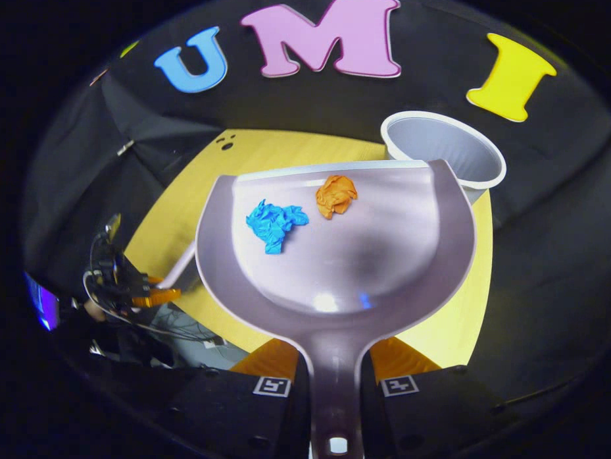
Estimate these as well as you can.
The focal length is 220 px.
Operator: Give me the direct distance from the surface at (366,189) to the surface at (304,357). Write numbers in words.
Robot: six inches
Operator: What's the length of the vector from the surface at (256,353) to the surface at (282,260)? Write numbers in words.
Robot: three inches
Operator: Range to the surface at (282,260)? Write numbers in words.
Robot: six inches
Operator: distance from camera to the surface at (366,189)? Write numbers in words.
Robot: seven inches
